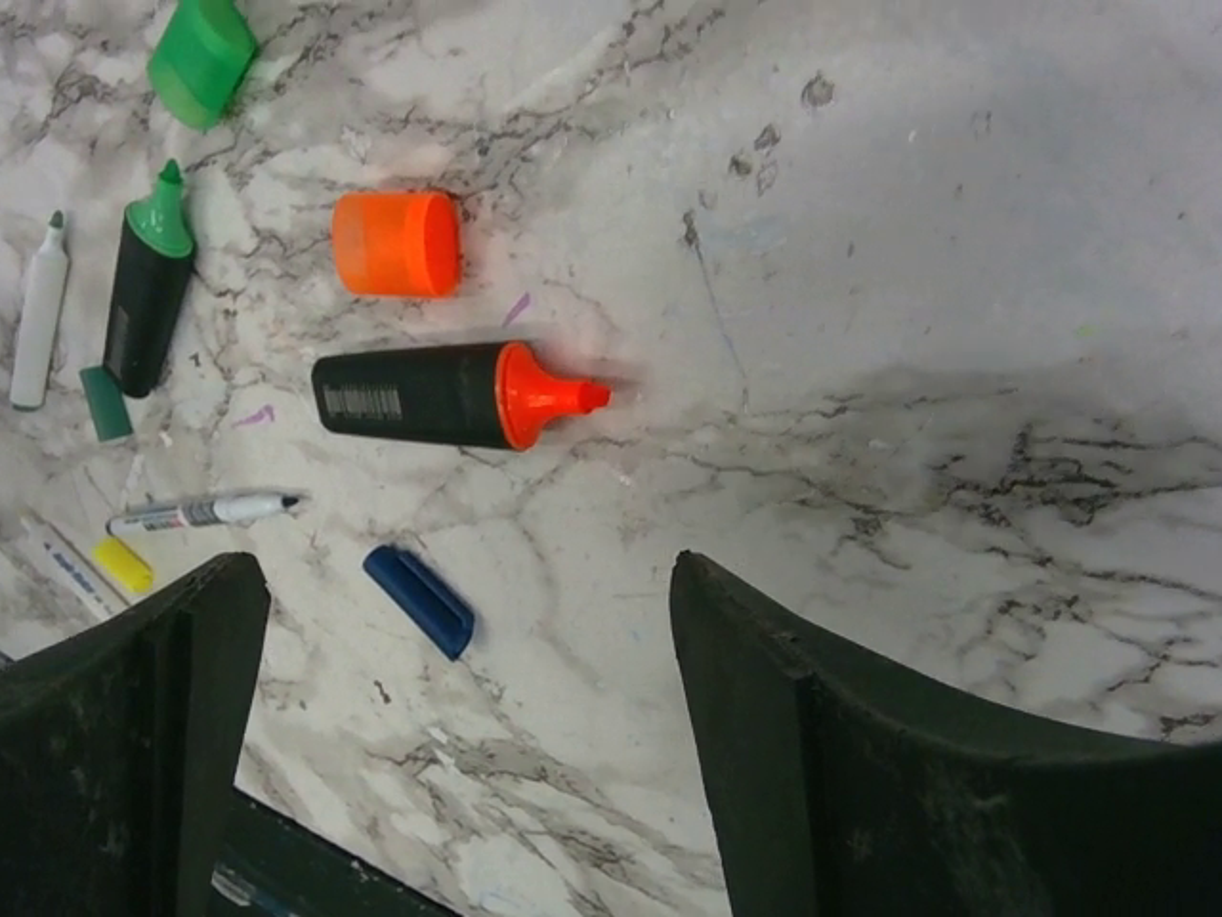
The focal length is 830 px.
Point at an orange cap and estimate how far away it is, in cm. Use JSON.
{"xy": [396, 234], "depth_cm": 20.5}
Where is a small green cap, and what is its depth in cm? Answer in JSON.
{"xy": [205, 52], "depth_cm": 22.6}
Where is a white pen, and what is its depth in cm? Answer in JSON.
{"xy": [216, 511], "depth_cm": 30.6}
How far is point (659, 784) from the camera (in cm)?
23.2
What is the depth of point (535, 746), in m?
0.257
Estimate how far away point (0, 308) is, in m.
0.377
